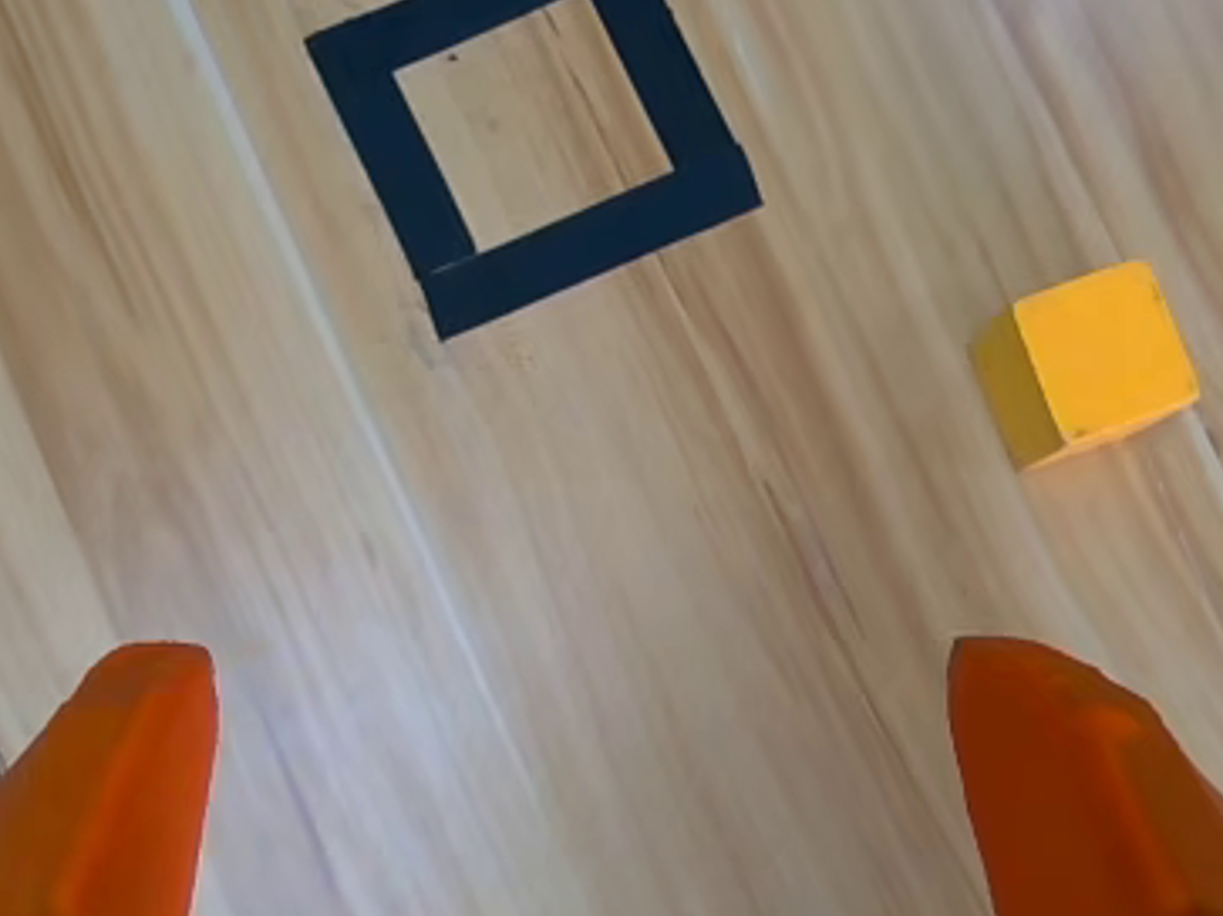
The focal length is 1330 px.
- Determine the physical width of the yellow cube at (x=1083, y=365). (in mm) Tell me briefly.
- To fit around the yellow cube at (x=1083, y=365), the fingers should spread 49 mm.
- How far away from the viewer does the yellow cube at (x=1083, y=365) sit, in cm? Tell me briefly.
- In this image, the depth of the yellow cube at (x=1083, y=365) is roughly 34.1 cm.
